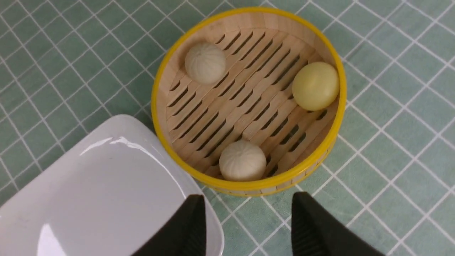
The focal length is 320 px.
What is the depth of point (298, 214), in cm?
10.4
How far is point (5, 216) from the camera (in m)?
0.419
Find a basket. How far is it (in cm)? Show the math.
Location: (249, 187)
Opposite edges: (183, 168), (320, 31)
Apparent span = √((320 - 183)² + (168 - 31)²) = 194 px
Actual span ≈ 22.4 cm
Depth = focal length · actual span / apparent span = 320 · 22.4 / 194 = 36.9 cm
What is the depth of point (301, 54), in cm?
41.3
